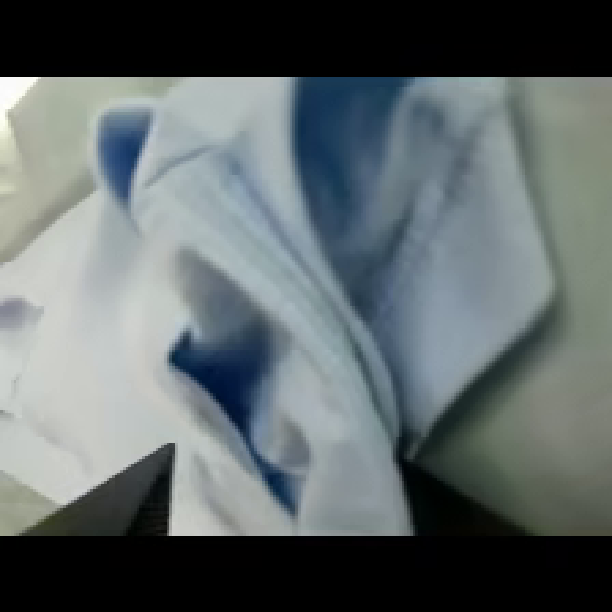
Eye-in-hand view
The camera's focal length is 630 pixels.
The 3D distance between the spot at (x=157, y=454) and the spot at (x=561, y=397) comes to 11 cm.
In this image, the depth of the spot at (x=586, y=394) is roughly 12 cm.
Measured point to point, the spot at (x=105, y=506) and the spot at (x=561, y=433) are 10 cm apart.
The estimated distance from the spot at (x=561, y=408) to the spot at (x=162, y=495) is 11 cm.
For the spot at (x=157, y=454) versus the spot at (x=561, y=397), the deeper object is the spot at (x=157, y=454).
